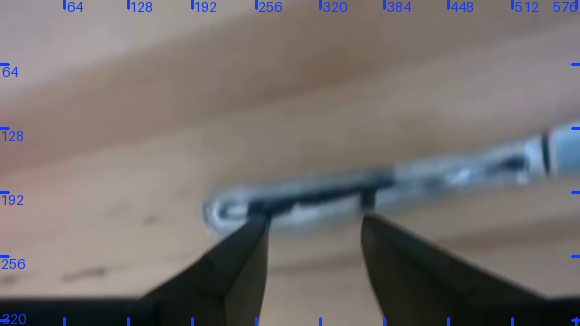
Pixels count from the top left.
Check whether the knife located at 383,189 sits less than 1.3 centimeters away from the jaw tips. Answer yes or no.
No
